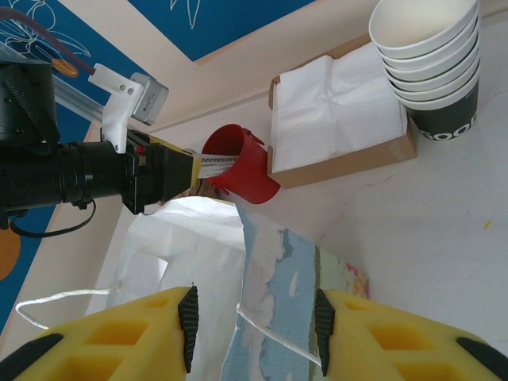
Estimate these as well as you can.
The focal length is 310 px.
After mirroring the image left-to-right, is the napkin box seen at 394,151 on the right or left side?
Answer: left
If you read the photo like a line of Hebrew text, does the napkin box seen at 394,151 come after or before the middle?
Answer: before
